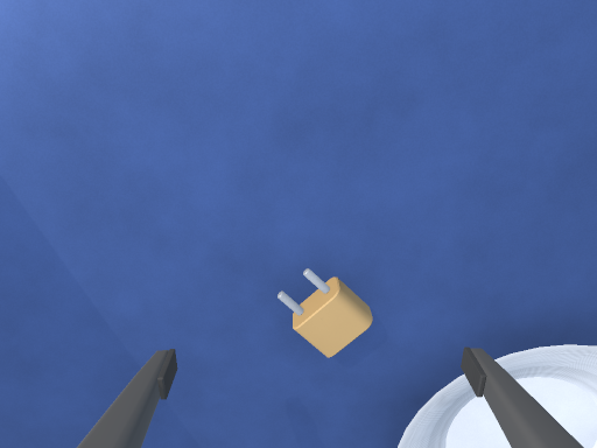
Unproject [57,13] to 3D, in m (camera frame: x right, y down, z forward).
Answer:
(-0.103, -0.090, 0.184)

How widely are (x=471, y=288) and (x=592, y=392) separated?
0.350ft

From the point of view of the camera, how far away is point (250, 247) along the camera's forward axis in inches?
8.88

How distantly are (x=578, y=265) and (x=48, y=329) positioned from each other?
0.296m

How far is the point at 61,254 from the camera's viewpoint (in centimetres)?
22.6

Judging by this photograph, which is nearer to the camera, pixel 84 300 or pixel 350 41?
pixel 350 41

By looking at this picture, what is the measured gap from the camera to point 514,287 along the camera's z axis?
236 mm

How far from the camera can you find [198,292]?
23.5 cm

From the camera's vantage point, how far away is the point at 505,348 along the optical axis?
0.824 ft

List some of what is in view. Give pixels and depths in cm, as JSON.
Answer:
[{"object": "plug", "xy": [329, 315], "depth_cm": 21.8}, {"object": "plate", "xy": [541, 375], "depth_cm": 25.2}]

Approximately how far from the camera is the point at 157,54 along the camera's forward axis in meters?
0.190

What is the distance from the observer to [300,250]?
0.226m

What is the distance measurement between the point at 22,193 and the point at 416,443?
0.259 m

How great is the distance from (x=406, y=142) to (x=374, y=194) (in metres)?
0.029

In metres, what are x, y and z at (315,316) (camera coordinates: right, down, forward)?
(0.009, 0.047, 0.218)

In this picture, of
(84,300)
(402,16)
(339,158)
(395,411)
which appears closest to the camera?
(402,16)

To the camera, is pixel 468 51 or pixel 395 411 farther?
pixel 395 411

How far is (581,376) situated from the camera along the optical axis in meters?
0.249
